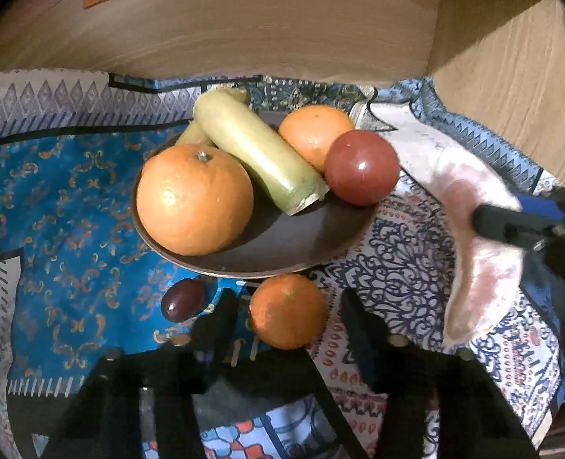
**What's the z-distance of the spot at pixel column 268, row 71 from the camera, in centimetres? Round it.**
27

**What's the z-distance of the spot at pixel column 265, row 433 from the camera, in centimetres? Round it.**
8

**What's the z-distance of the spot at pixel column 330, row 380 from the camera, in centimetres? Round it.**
10

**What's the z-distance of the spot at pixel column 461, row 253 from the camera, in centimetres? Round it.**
10

